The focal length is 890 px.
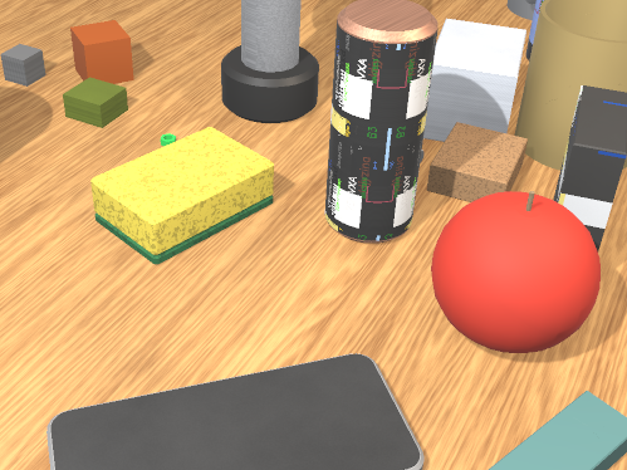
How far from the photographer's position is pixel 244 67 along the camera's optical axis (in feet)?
2.055

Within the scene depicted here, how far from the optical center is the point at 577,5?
608 mm

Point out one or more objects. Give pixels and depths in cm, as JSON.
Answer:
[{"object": "mug", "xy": [589, 64], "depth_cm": 55.2}, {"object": "cube", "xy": [23, 64], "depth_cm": 65.2}]

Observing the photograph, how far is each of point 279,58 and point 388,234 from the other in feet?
0.559

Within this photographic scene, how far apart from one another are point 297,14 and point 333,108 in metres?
0.146

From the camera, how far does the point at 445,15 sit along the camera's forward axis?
0.803 m

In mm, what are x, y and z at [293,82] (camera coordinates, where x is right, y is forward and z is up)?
(-14, 617, 106)

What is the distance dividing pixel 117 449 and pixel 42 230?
7.17 inches

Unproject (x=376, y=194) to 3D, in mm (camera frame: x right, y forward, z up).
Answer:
(35, 500, 23)

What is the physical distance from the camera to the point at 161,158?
533mm

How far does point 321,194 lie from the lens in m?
0.565

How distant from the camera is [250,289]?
19.20 inches

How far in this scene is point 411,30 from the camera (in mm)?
448

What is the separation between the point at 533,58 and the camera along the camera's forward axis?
1.933 feet
